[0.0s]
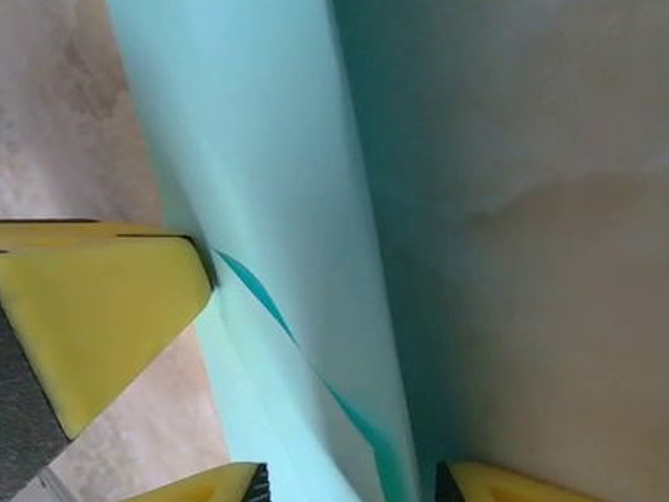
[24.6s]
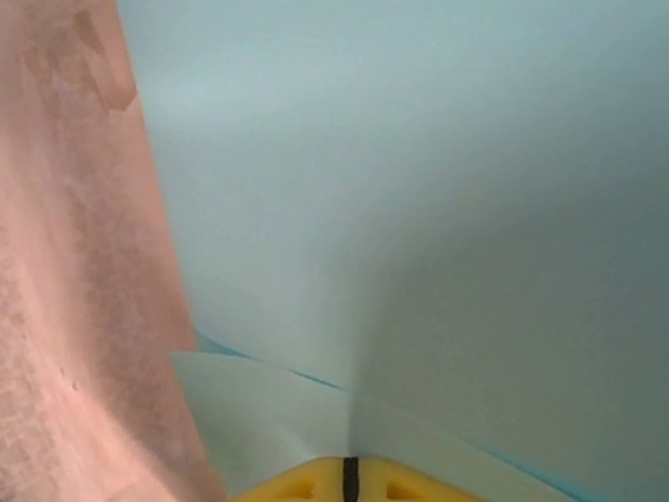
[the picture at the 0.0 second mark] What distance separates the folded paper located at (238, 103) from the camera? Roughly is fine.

10cm.

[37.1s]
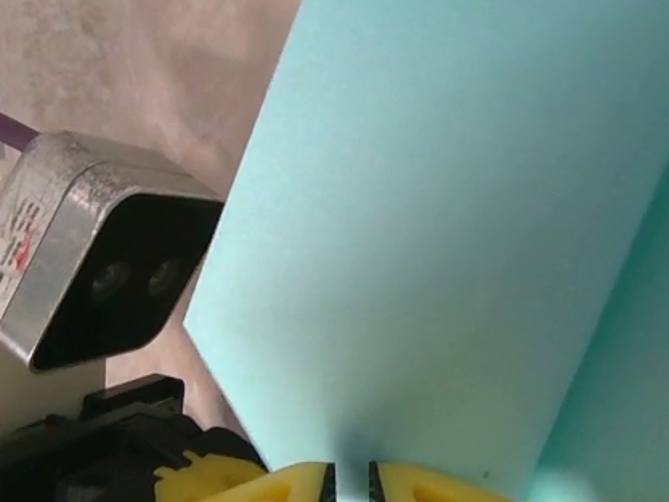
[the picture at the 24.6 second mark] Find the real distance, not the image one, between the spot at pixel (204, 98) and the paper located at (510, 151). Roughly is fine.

6cm.

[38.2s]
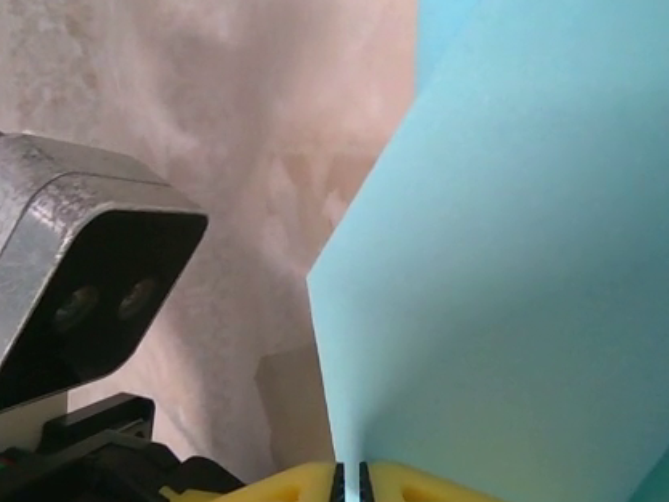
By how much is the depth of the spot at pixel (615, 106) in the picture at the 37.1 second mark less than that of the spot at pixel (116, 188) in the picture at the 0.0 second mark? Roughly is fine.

9cm.

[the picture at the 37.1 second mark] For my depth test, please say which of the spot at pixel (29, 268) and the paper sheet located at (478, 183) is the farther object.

The spot at pixel (29, 268).

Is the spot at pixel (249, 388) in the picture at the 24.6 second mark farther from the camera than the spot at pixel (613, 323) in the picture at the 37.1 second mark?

Yes.

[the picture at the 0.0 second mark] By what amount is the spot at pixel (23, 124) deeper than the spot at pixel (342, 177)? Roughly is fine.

13cm.

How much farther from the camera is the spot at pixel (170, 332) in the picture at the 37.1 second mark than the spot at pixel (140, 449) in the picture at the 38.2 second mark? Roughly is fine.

10cm.

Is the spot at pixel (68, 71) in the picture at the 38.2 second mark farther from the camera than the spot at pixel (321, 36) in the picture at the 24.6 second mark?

Yes.

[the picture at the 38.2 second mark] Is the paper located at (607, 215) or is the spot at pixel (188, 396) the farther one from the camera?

The spot at pixel (188, 396).

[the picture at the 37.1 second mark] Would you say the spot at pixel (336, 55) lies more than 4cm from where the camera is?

Yes.

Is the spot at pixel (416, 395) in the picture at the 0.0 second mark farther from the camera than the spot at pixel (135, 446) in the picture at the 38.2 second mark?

No.

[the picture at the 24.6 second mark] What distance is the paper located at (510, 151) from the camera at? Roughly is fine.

6cm.

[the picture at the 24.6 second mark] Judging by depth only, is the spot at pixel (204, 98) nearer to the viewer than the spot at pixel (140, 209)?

Yes.

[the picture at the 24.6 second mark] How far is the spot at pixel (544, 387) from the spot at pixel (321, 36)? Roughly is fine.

5cm.

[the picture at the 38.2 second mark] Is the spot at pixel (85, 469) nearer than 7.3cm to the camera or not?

No.

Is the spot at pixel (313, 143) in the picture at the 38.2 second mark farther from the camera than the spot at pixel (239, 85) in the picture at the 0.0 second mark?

Yes.

